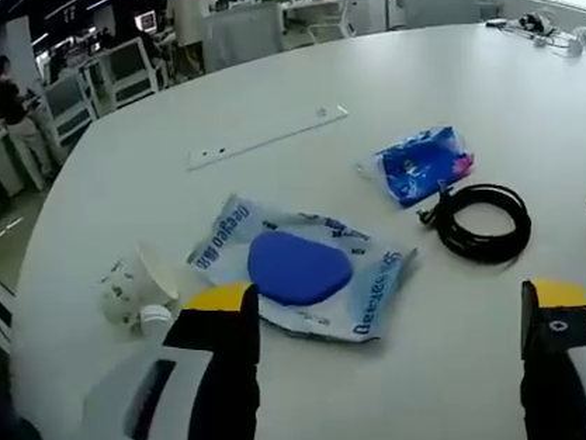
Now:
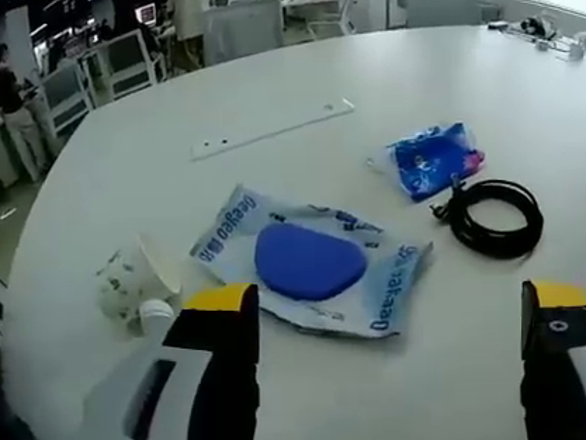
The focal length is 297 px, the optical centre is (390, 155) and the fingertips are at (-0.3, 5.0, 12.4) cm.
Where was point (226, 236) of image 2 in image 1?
[221, 244]
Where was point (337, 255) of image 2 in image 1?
[325, 261]
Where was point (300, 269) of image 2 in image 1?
[289, 275]
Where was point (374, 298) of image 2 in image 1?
[359, 303]
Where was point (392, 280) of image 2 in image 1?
[375, 286]
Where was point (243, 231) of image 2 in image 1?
[237, 239]
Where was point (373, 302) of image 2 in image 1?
[357, 307]
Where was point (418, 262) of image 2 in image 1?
[401, 268]
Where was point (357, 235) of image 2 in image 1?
[345, 242]
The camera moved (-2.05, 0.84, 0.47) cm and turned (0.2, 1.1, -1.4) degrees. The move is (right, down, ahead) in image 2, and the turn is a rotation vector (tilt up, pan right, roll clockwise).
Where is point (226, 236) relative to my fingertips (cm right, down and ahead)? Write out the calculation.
Same point in image 1: (221, 244)
Lens distortion: too large to triangulate
Depth by eye ≈ 25.9 cm
Right of the camera ≈ -16.6 cm
Down from the camera ≈ 8.2 cm
From the fingertips = (right, down, depth) - fingertips = (-16.6, 8.2, 25.9) - (-0.3, 5.0, 12.4) = (-16.3, 3.2, 13.5) cm
Would the fingertips close on that exact spot? no
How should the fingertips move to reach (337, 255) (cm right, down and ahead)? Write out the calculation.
Same point in image 1: (325, 261)
Lens distortion: too large to triangulate
Depth by eye ≈ 25.3 cm
Right of the camera ≈ -4.7 cm
Down from the camera ≈ 9.0 cm
From the fingertips = (right, down, depth) - fingertips = (-4.7, 9.0, 25.3) - (-0.3, 5.0, 12.4) = (-4.4, 4.0, 12.9) cm
Would the fingertips close on that exact spot? no
